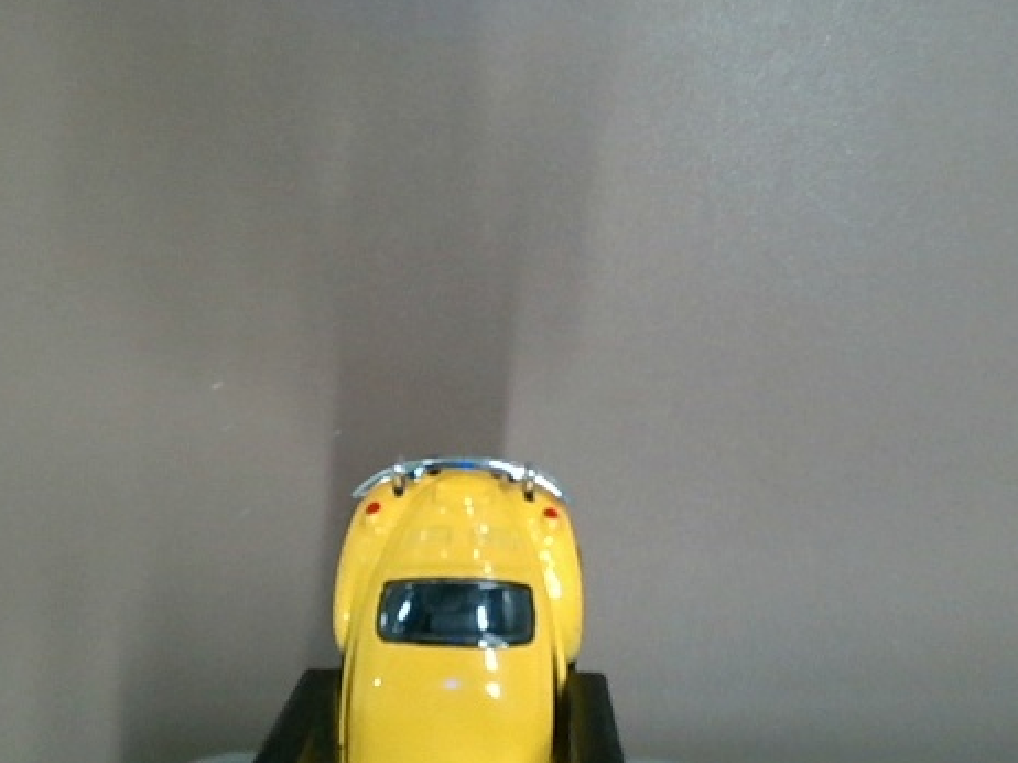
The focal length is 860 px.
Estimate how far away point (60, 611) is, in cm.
25.0
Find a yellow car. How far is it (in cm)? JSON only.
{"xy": [457, 594], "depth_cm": 14.5}
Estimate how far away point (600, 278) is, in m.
0.24
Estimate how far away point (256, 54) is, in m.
0.23
